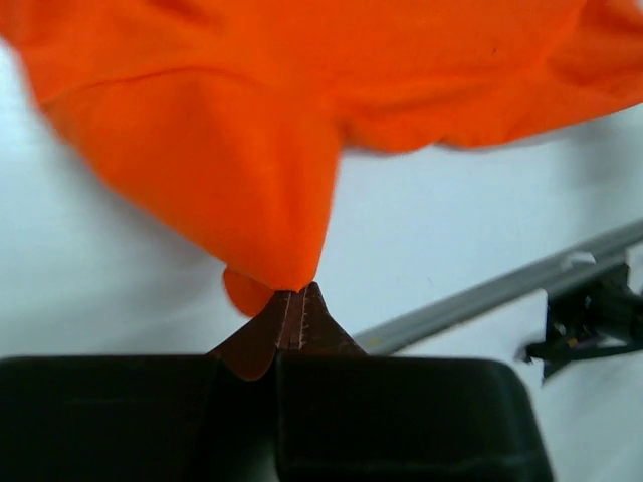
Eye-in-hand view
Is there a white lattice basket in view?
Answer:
No
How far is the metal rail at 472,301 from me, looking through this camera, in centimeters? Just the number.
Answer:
40.3
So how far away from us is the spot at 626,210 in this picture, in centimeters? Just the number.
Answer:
53.5
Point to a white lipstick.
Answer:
Not in frame
